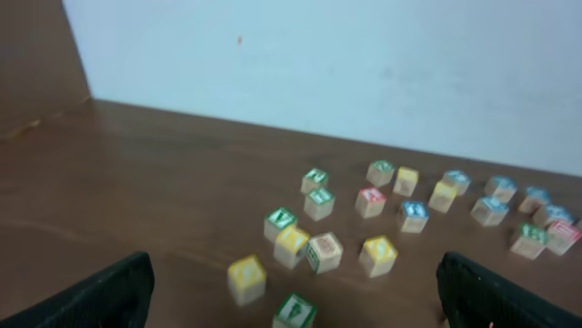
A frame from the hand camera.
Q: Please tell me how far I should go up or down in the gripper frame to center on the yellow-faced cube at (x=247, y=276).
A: Down: 16.2 cm.
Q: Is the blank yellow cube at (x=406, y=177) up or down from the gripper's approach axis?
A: Down.
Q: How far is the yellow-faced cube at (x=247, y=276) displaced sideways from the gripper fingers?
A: Left: 4.6 cm.
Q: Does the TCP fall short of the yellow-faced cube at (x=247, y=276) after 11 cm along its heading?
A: Yes.
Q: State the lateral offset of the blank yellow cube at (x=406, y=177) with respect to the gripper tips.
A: Right: 18.1 cm.
